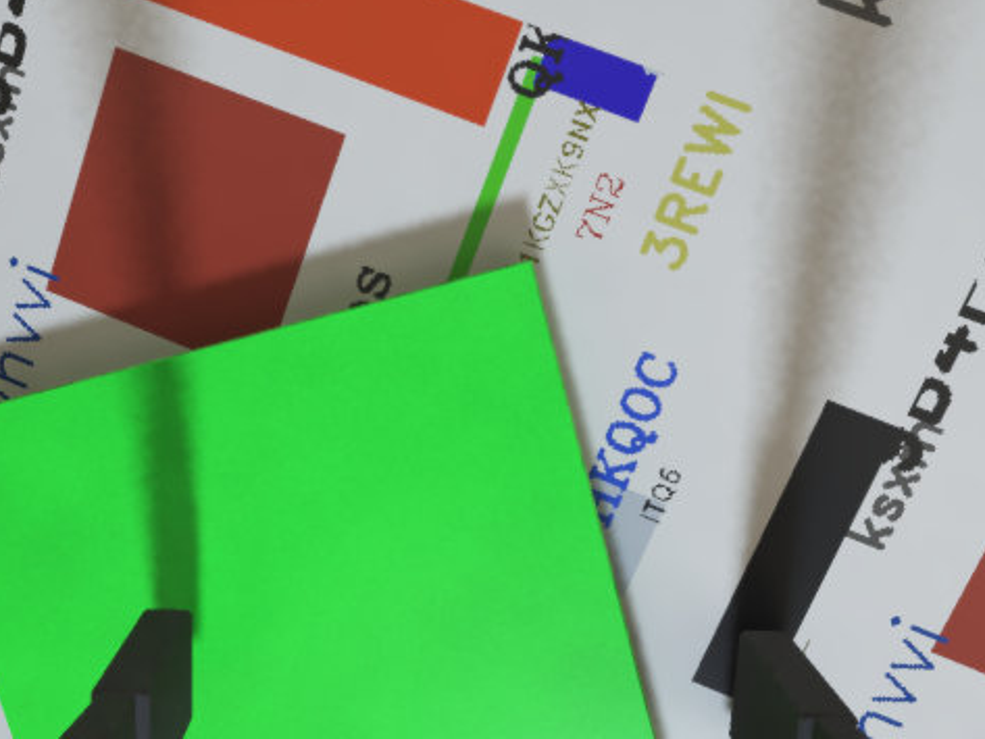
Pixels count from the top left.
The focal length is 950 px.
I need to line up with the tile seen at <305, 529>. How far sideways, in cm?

2.6 cm to the left

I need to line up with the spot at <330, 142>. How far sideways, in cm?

2.1 cm to the left

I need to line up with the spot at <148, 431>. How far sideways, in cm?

5.1 cm to the left

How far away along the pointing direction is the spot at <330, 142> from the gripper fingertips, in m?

0.014 m

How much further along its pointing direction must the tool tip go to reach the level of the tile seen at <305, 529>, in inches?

0.2 in

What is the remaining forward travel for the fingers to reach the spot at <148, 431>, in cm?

1.0 cm

